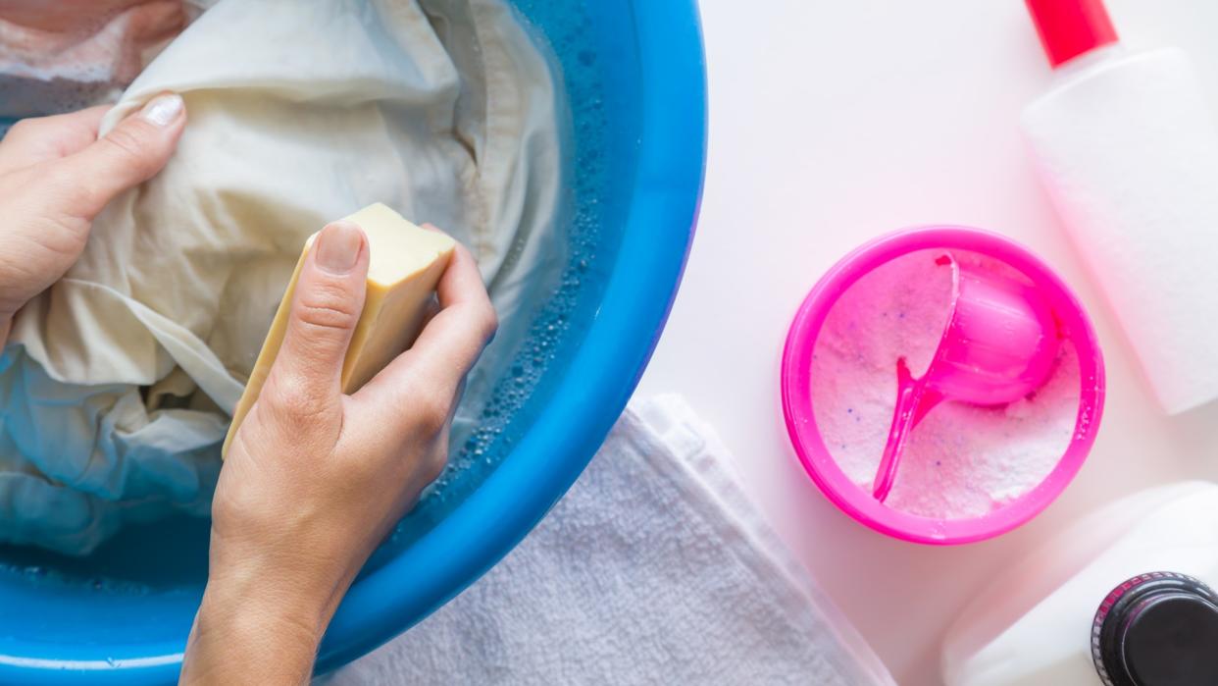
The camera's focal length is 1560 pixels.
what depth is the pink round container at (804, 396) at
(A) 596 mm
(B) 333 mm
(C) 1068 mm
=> (A)
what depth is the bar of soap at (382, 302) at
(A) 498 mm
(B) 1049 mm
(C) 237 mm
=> (A)
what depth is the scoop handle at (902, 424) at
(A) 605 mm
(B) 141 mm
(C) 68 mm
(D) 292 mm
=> (A)
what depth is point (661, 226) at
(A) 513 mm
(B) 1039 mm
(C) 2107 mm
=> (A)
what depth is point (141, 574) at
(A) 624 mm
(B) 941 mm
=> (A)
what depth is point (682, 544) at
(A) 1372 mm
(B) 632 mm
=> (B)
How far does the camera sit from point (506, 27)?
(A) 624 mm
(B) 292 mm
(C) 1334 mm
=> (A)
